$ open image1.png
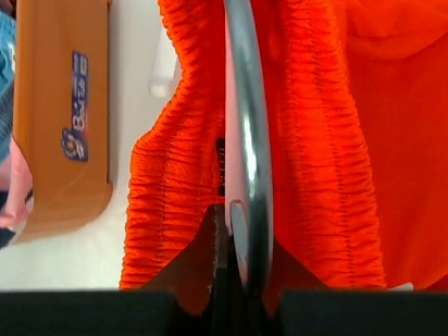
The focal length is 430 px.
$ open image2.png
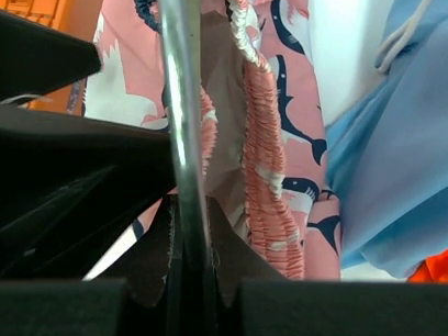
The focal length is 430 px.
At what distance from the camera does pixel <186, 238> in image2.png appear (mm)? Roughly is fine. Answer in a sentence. The camera is 106 mm from pixel <186, 238> in image2.png.
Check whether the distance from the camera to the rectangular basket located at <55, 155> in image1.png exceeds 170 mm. yes
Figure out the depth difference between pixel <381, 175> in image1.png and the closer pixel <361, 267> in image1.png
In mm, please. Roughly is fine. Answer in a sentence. Pixel <381, 175> in image1.png is 231 mm farther back.
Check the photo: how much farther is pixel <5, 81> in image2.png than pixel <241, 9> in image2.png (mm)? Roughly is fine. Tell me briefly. About 29 mm.
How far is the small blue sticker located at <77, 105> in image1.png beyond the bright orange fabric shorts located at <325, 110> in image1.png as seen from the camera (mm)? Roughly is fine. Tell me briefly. Around 300 mm, I think.
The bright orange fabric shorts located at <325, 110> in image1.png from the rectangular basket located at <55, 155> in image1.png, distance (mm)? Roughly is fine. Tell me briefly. About 329 mm apart.
